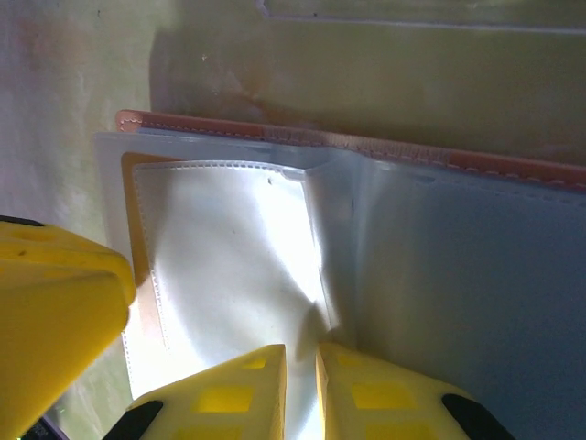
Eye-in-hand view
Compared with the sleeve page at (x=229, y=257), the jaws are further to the right in the image.
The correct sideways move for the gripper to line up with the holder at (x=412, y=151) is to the right.
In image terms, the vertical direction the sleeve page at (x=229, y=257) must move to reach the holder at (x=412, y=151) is up.
